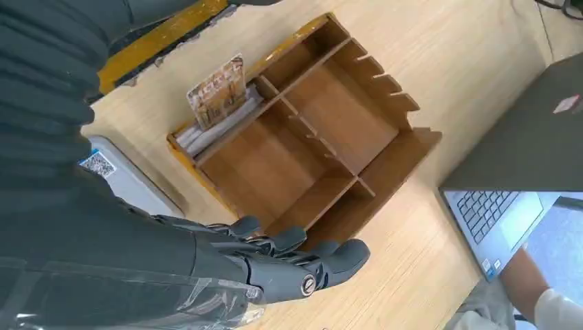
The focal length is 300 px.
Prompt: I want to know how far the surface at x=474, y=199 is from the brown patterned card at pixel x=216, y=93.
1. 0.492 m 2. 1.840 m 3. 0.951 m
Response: 1.

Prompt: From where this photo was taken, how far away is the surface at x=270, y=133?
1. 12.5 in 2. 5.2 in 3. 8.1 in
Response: 1.

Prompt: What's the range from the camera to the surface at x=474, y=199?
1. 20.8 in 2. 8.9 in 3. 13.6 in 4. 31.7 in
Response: 1.

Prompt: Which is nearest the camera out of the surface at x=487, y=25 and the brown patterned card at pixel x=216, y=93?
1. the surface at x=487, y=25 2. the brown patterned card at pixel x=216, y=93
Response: 2.

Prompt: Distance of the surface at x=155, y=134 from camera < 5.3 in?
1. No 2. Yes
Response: 1.

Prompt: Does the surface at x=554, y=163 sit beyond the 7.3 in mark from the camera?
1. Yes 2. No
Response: 1.

